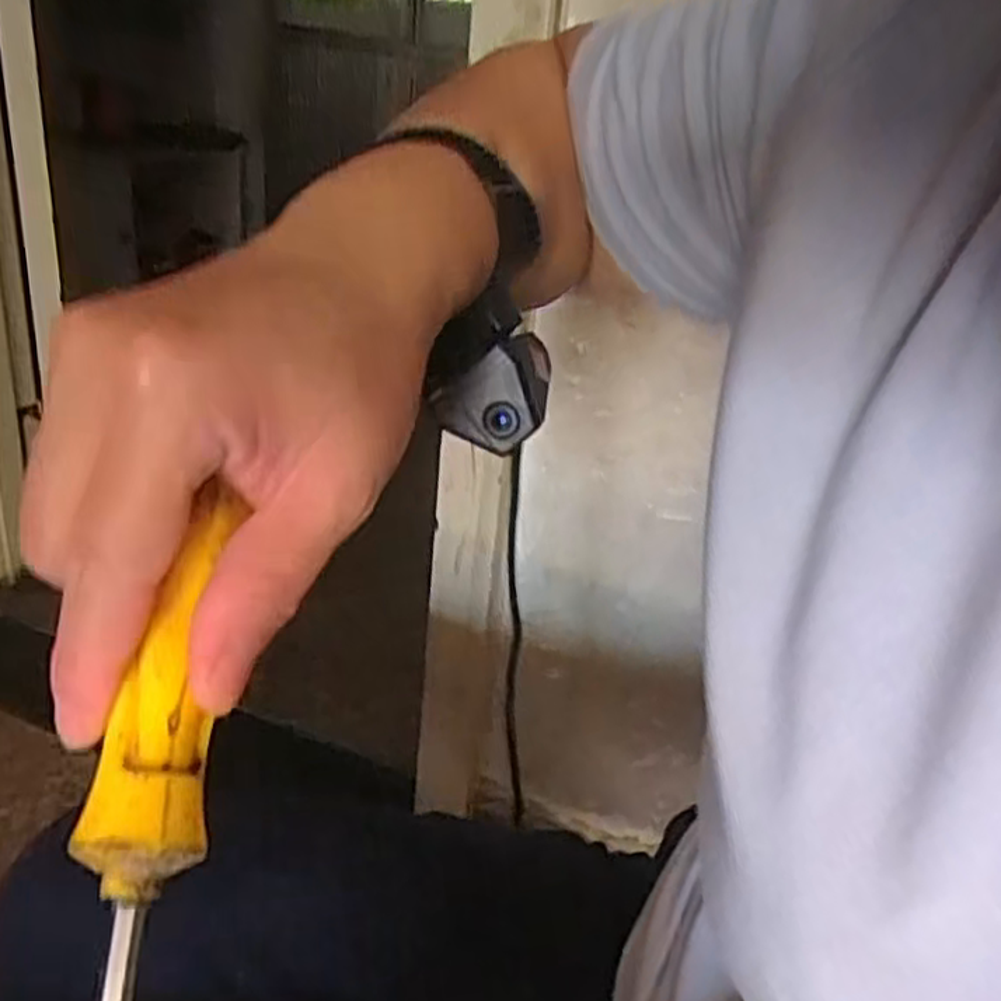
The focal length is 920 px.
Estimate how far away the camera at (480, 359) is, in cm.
29.2
